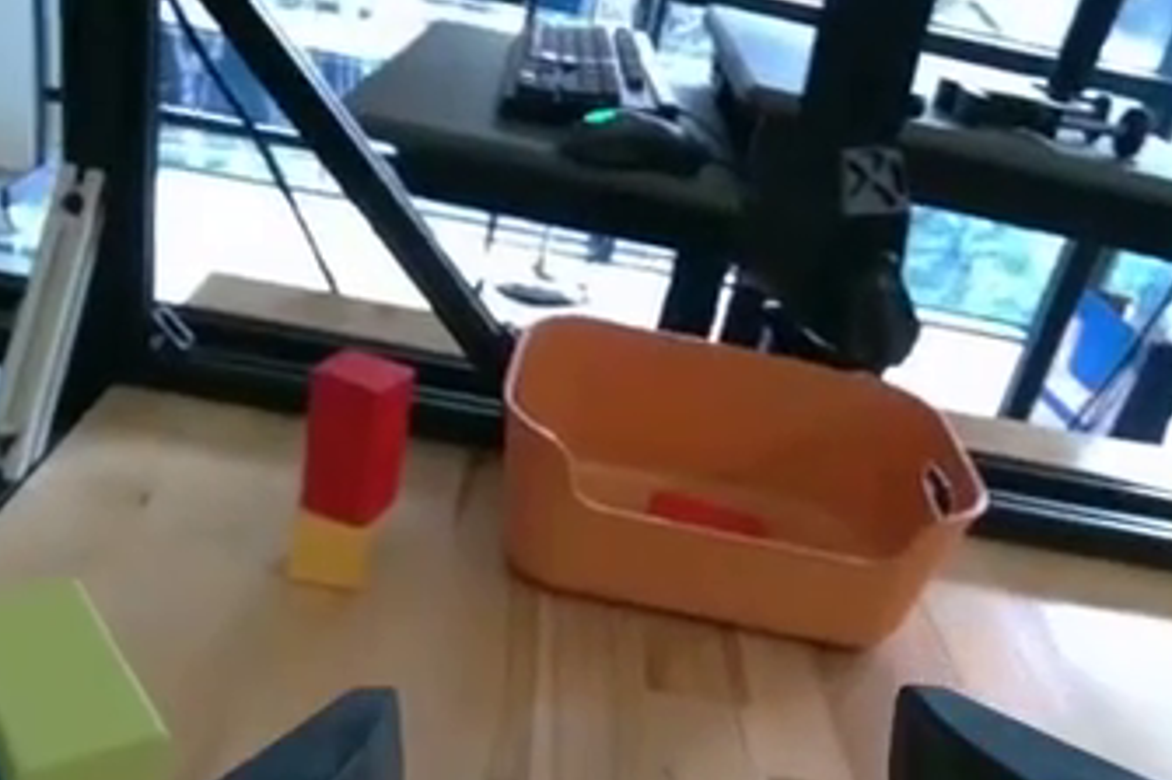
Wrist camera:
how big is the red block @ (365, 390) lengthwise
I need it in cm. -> 6.6 centimetres
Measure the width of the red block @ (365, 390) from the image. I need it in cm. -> 3.6 centimetres
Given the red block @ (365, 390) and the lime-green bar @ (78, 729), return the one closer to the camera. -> the lime-green bar
